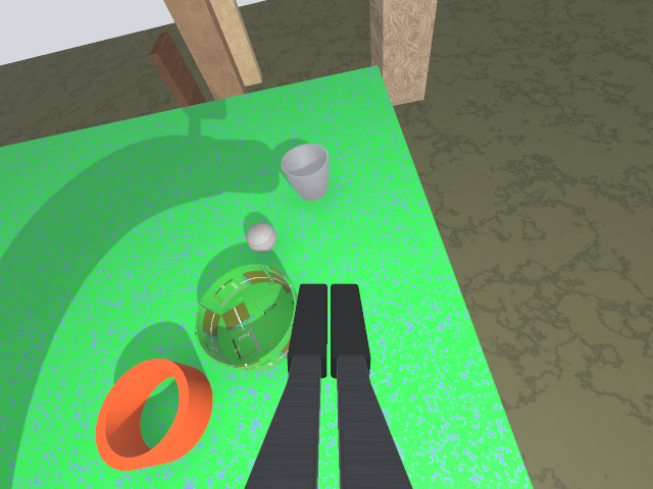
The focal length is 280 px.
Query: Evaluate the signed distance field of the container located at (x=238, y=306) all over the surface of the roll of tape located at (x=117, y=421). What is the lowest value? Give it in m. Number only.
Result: 0.03
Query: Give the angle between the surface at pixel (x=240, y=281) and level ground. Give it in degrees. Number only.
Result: 87
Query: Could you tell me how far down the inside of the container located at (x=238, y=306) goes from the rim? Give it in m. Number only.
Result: 0.04
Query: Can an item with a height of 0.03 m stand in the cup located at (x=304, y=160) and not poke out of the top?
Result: Yep.
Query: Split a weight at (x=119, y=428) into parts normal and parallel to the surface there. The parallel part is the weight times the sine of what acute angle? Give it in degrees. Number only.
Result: 90
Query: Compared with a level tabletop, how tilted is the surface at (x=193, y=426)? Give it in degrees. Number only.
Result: 90
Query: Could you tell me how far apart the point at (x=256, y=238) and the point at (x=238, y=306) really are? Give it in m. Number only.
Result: 0.09
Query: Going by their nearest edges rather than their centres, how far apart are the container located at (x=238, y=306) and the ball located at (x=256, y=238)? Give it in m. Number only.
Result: 0.04
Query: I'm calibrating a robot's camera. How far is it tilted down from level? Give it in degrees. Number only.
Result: 57
